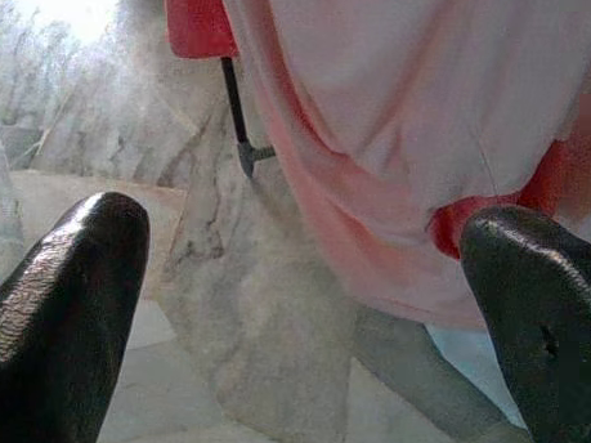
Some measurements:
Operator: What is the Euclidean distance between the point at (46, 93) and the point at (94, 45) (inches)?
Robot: That's roughly 5.9 inches.
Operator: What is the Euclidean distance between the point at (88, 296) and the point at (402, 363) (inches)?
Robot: That's roughly 28.0 inches.
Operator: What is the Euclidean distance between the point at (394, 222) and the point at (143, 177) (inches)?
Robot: That's roughly 24.9 inches.
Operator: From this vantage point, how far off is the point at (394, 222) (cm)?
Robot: Roughly 35.6 centimeters from the viewpoint.
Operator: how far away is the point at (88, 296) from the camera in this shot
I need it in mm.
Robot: Somewhere near 70 millimeters.
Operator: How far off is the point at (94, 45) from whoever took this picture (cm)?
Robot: Its depth is about 106.1 centimeters.
